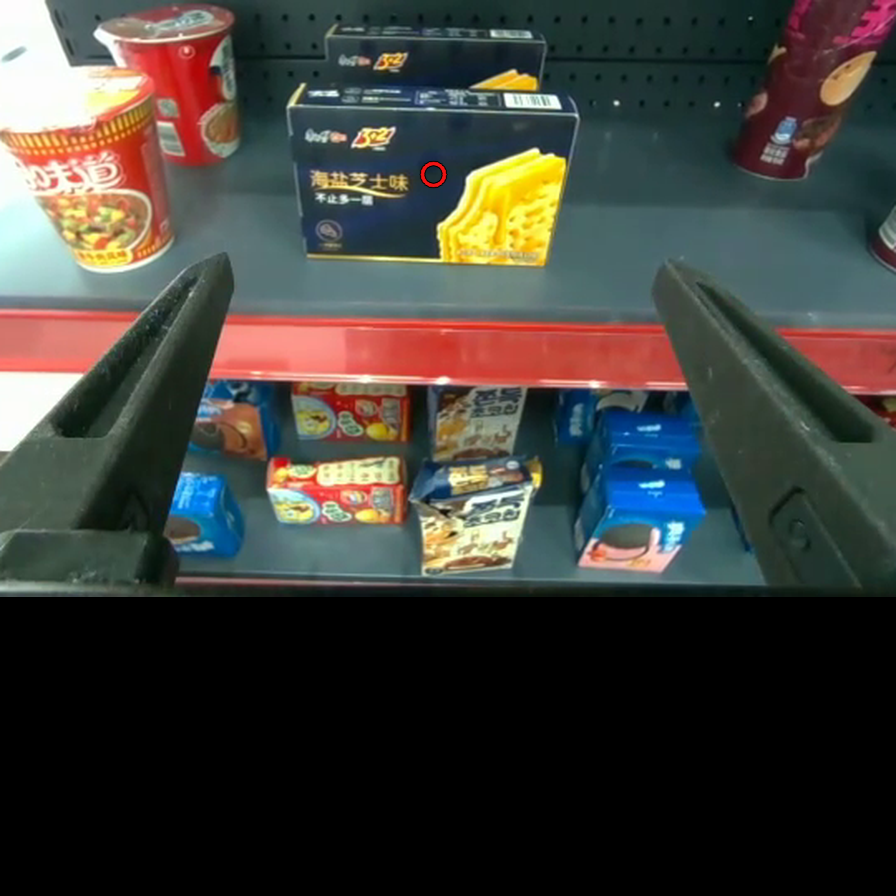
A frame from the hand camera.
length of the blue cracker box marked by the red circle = 153 mm.
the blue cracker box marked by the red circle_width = 101 mm.
